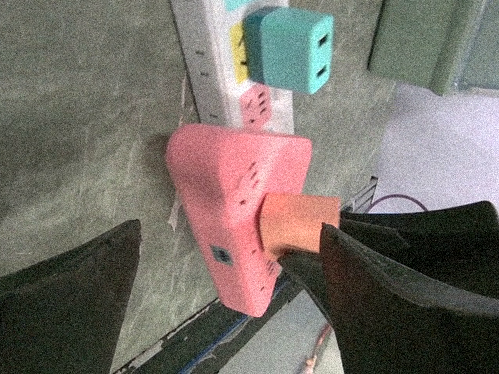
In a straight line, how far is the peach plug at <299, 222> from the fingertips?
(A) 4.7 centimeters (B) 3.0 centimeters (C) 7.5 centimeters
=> (A) 4.7 centimeters
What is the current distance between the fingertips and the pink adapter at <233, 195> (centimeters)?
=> 2.0 centimeters
